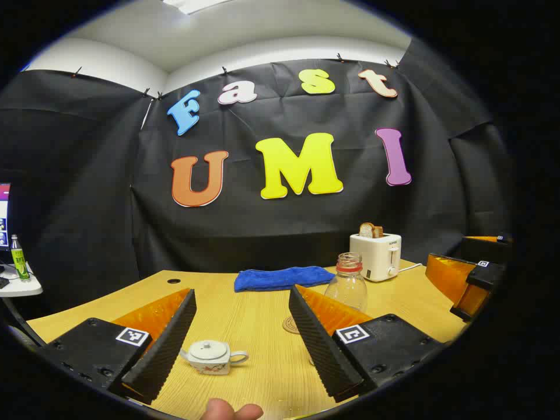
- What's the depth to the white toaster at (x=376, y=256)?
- 20 in
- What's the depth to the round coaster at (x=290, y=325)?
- 13 in
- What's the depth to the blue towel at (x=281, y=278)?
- 23 in
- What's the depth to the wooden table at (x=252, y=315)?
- 15 in
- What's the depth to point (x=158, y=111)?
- 37 in
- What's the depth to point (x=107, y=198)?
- 24 in
